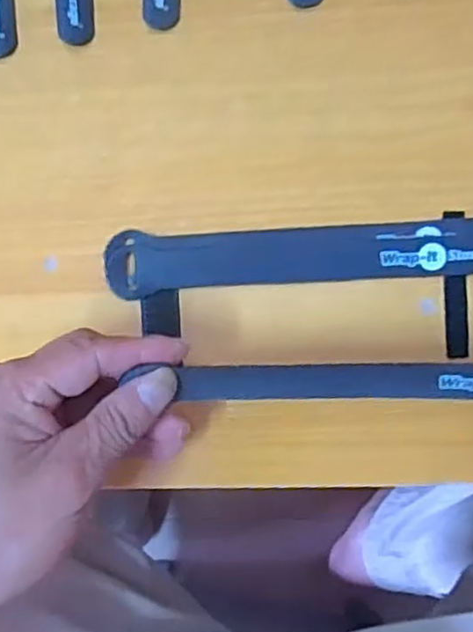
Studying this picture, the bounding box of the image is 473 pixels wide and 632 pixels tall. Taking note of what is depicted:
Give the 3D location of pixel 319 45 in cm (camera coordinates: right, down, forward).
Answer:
(4.1, -13.8, 36.4)

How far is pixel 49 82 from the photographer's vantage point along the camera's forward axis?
1.180 feet

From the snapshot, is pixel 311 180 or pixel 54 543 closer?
pixel 54 543

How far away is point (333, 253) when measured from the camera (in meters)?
0.346

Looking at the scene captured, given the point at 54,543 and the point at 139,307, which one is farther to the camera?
the point at 139,307

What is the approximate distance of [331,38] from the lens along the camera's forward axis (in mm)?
364

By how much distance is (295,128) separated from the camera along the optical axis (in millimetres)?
360

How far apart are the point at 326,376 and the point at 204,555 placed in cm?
77.8

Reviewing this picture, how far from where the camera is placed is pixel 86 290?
1.118 ft

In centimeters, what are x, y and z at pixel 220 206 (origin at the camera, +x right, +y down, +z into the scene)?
(-0.9, -5.5, 35.2)

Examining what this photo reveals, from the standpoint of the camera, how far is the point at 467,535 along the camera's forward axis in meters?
0.579

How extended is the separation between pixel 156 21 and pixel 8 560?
276 millimetres

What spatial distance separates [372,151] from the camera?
357mm

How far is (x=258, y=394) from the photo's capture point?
30.1 cm

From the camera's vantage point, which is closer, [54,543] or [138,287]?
[54,543]

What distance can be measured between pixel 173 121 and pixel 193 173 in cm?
3.0

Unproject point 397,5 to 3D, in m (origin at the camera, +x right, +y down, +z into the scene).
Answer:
(0.080, -0.157, 0.366)

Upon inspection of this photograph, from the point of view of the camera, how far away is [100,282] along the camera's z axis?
1.118ft

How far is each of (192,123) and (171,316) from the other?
10.2 cm

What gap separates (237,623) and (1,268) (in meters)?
0.798

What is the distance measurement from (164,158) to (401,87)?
0.408 ft
